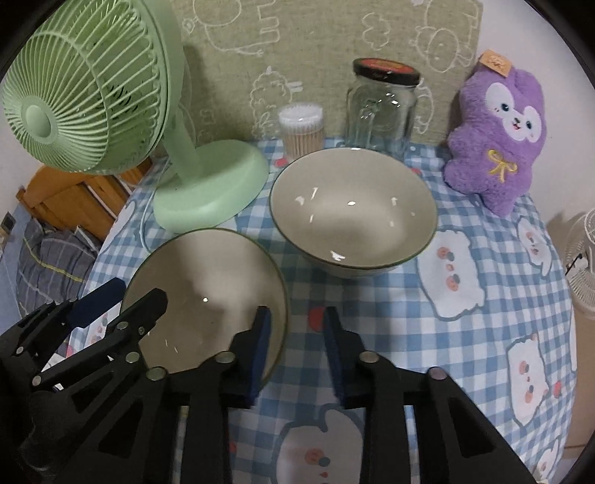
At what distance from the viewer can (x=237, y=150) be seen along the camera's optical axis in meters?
0.287

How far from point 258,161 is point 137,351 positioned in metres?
0.259

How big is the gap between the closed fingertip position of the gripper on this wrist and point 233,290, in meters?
0.060

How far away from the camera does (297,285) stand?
0.663ft

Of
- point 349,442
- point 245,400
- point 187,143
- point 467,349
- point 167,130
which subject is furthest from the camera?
point 187,143

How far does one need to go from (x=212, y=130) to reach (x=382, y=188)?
0.946ft

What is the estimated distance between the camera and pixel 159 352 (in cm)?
13.2

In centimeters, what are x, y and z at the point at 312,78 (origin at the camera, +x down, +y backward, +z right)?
(-23.4, -23.5, 2.2)

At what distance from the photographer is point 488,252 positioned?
190mm

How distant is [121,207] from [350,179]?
57.0 centimetres

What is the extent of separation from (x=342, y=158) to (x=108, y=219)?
28.32 inches

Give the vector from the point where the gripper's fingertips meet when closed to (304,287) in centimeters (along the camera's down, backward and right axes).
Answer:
(-0.9, -7.1, 0.7)

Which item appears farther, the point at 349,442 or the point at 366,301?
the point at 366,301

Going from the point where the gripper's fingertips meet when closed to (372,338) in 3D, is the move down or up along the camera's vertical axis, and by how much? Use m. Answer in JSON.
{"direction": "down", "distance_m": 0.030}

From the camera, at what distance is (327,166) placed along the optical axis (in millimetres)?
193

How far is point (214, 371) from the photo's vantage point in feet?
0.219

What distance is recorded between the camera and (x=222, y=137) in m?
0.330

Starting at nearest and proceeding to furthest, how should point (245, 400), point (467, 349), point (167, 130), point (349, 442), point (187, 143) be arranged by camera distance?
point (245, 400) < point (349, 442) < point (467, 349) < point (167, 130) < point (187, 143)

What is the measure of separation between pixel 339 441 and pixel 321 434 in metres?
0.016

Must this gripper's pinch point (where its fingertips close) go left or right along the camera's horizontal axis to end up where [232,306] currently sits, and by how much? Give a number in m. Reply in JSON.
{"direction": "left", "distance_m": 0.049}

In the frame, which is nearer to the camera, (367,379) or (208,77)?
(367,379)

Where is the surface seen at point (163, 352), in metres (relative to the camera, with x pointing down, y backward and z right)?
(0.069, -0.134, -0.095)

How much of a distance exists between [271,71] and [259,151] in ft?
0.389

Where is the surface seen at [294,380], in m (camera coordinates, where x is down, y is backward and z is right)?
(0.097, -0.161, -0.001)

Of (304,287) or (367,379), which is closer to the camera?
(367,379)

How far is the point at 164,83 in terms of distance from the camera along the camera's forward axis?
9.4 cm

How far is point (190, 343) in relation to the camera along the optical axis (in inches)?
5.95
